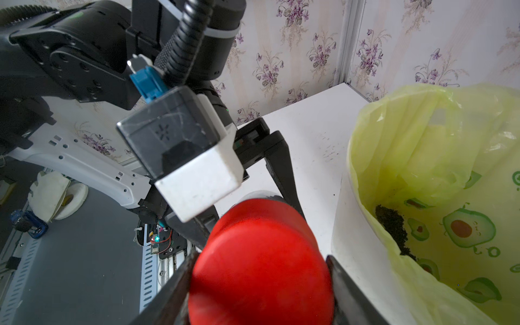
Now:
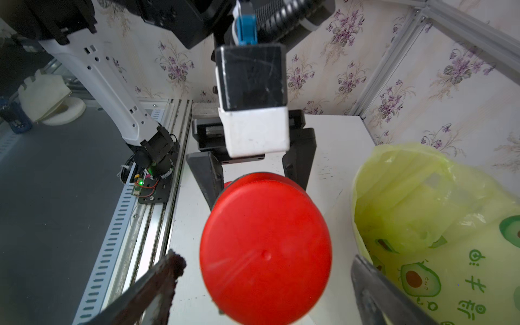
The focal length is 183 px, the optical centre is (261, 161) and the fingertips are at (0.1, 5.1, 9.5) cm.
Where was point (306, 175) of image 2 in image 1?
[291, 182]
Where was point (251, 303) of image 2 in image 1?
out of view
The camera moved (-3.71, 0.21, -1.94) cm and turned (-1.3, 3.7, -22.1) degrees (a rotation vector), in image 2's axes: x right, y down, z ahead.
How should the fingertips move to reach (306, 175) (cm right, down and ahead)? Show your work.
Match in image 1: (291, 182)
Lens distortion: small
With the camera's turn undone = (291, 182) rotated by (1.3, -3.7, 22.1) degrees = (270, 185)
Parallax in x = 270 - 306 = -36 px
Pixels from centre = 270 - 261 = 9 px
Depth = (focal length * move right - pixels from centre * move ahead) / parallax = (183 * (-3.71) - 9 * (-1.94)) / (-36) = (-678.93 - (-17.46)) / (-36) = -661.47 / (-36) = 18.4 cm
Right of the camera = (x - centre x) * depth / focal length = (306 - 261) * 18.4 / 183 = 4.5 cm
Down from the camera = (y - centre y) * depth / focal length = (175 - 161) * 18.4 / 183 = 1.4 cm
Offset = (right, down, depth) - fingertips = (4.5, 1.4, 18.4) - (0.1, 5.1, 9.5) = (4.4, -3.7, 8.9) cm
If I closed now, would that point be between the fingertips? no
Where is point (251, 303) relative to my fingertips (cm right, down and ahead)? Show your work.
Match in image 1: out of view, so can't triangulate
Estimated depth ≈ 8.2 cm
Right of the camera ≈ -0.5 cm
Down from the camera ≈ 6.0 cm
Offset = (right, down, depth) - fingertips = (-0.5, 6.0, 8.2) - (0.1, 5.1, 9.5) = (-0.6, 0.9, -1.3) cm
If I closed now, would that point be between the fingertips? yes
